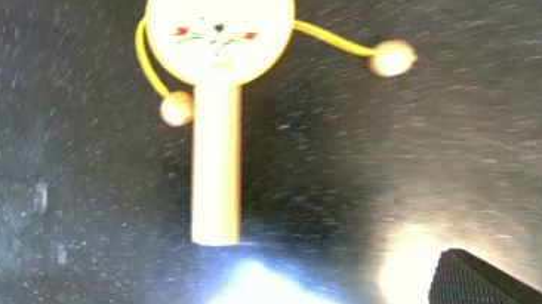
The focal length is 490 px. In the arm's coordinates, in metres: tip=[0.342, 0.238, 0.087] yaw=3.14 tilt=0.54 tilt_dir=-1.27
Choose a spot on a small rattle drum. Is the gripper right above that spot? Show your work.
Small rattle drum: at (216, 128)
Going straight down, the gripper lands at: (236, 199)
Offset right in the image: about -0.007 m
Offset up in the image: about 0.023 m
Image right, in the arm's axes = (cos(yaw), sin(yaw)) = (cos(3.14), sin(3.14)) = (-1.000, 0.002)
Image up, in the arm's axes = (-sin(yaw), cos(yaw)) = (-0.002, -1.000)
Move = offset right * image right + offset up * image up = -0.007 * (-1.000, 0.002) + 0.023 * (-0.002, -1.000) = (0.007, -0.023) m
Goal = tip + move = (0.342, 0.238) + (0.007, -0.023) = (0.349, 0.215) m
Length of the move = sqrt(0.007^2 + (-0.023)^2) = 0.024 m
Lined up (within 0.02 m)? 0.024 >= 0.02, so no
